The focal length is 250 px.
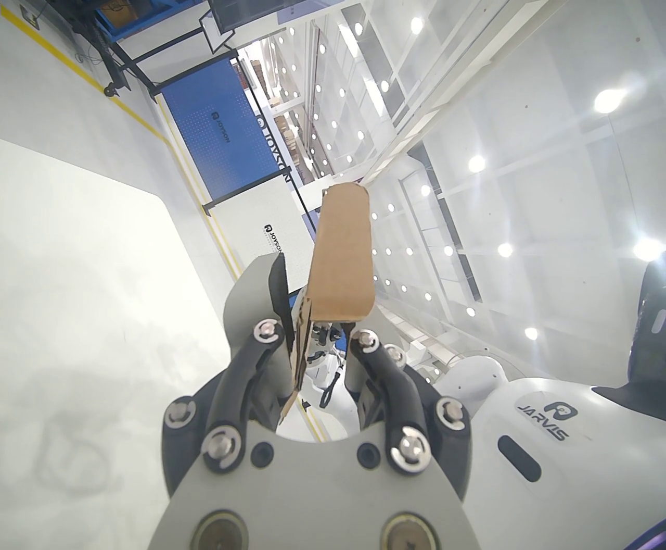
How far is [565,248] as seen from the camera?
3508 mm

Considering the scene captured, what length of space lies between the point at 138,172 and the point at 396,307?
710.1 cm

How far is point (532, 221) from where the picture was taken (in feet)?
12.394

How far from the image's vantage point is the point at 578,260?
3401 millimetres

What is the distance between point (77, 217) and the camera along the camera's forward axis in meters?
0.362

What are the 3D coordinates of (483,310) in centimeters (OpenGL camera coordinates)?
(361.6, -68.2, -535.8)

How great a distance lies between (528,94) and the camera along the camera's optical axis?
2.980 meters

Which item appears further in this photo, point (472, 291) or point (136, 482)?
point (472, 291)

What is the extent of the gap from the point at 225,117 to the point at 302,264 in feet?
6.505

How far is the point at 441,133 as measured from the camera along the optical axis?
439.1 centimetres

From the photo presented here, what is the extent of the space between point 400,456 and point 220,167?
11.286 ft

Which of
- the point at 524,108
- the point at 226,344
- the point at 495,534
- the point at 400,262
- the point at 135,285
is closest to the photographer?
the point at 495,534

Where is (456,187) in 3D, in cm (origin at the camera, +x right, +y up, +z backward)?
(263.7, 176.6, -467.6)

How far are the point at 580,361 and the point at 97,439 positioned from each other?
6.052m

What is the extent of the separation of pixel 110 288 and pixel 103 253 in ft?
0.202

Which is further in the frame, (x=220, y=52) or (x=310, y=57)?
(x=310, y=57)

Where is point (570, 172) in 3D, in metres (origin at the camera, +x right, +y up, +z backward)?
(3.314, 1.404, -3.022)

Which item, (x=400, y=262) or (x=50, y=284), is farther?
(x=400, y=262)

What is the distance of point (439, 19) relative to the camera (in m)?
3.112

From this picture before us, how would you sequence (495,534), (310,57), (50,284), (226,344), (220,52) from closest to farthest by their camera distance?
(495,534) < (50,284) < (226,344) < (220,52) < (310,57)

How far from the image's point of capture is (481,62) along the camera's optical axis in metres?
3.027

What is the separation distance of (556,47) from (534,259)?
9.595 feet

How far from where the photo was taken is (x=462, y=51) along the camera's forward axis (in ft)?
9.960
